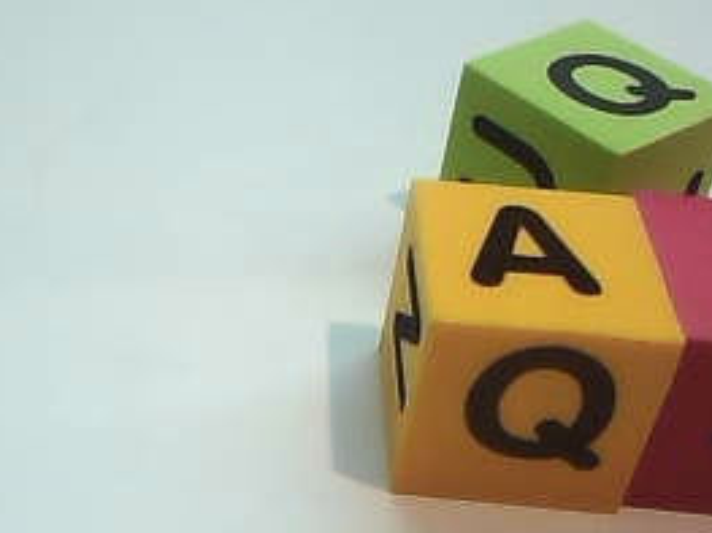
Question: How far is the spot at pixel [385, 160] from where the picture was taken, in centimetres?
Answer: 37.6

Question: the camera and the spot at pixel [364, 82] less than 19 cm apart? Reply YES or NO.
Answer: NO

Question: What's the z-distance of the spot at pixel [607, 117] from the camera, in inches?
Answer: 12.3

